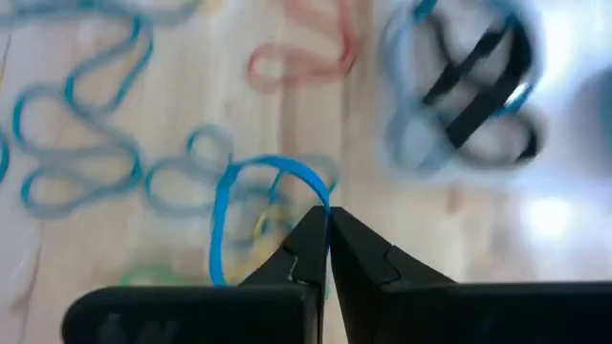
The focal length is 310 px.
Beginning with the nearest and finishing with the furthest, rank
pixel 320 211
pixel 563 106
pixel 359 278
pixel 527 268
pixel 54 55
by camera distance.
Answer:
pixel 359 278
pixel 320 211
pixel 54 55
pixel 527 268
pixel 563 106

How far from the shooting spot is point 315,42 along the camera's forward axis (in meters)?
0.225

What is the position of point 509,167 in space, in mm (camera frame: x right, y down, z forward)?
(156, -2, 236)

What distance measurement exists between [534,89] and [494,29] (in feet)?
0.227

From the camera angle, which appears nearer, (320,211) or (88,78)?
(320,211)

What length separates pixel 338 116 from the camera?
218mm

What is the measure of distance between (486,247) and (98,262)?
251mm

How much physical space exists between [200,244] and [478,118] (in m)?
0.194

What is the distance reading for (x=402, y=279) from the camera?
0.200ft

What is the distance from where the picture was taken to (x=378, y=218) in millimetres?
211

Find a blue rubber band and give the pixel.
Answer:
(259, 192)

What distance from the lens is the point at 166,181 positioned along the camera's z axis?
0.189 meters

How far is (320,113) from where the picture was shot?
216mm

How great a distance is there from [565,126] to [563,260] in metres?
0.109

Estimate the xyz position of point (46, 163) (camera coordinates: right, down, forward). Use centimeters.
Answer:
(-14.9, -0.4, 17.8)

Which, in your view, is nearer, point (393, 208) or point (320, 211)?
point (320, 211)

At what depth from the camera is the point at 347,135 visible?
0.217 metres

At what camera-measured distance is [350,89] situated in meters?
0.224
